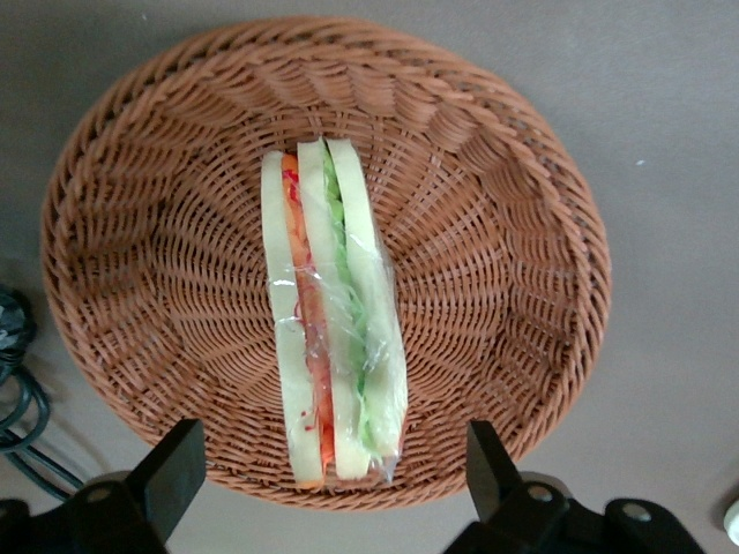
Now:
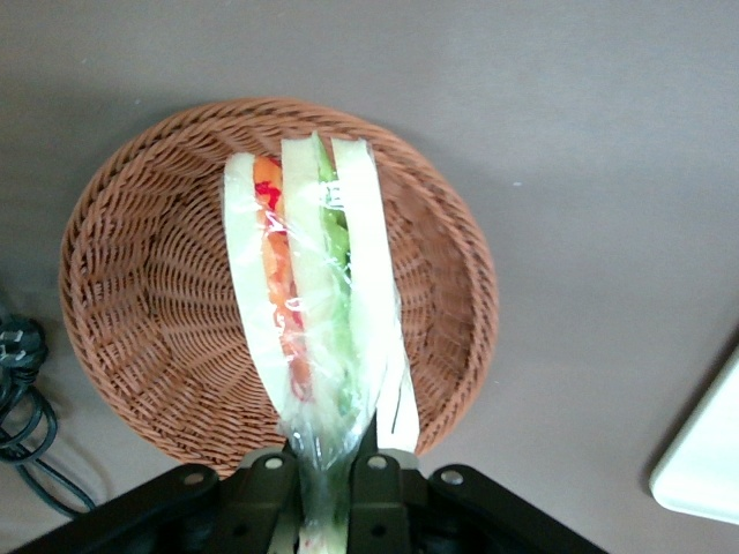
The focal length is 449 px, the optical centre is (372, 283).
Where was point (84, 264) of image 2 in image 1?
[73, 236]
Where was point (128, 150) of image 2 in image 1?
[130, 85]
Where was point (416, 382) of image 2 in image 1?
[476, 396]
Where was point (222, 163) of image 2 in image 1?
[257, 110]
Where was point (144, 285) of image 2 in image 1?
[151, 261]
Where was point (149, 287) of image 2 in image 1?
[157, 264]
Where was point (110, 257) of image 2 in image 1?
[107, 227]
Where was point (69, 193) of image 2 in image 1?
[56, 138]
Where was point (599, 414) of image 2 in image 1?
[681, 441]
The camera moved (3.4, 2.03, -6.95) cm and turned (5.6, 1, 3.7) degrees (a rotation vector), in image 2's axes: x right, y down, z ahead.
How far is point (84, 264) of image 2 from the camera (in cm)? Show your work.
Same point in image 1: (73, 236)
Lens distortion: small
Corrected for the turn = (73, 236) rotated by (-5.6, -1, -3.7) degrees = (62, 300)
Disparity in y = 300 - 264 = 36 px
Pixels from centre = 300 - 283 = 17 px
Depth = (focal length × move down - pixels from centre × move ahead) / disparity = (449 × 2.03 - 17 × (-6.95)) / 36 = (911.47 - (-118.15)) / 36 = 1029.62 / 36 = 28.6 cm
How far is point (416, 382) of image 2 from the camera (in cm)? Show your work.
Same point in image 1: (476, 396)
Lens distortion: small
Corrected for the turn = (476, 396) rotated by (-5.6, -1, -3.7) degrees = (479, 436)
Disparity in x = 479 - 416 = 63 px
Pixels from centre = 479 - 372 = 107 px
Depth = (focal length × move right - pixels from centre × move ahead) / disparity = (449 × 3.4 - 107 × (-6.95)) / 63 = (1526.6 - (-743.65)) / 63 = 2270.25 / 63 = 36.0 cm
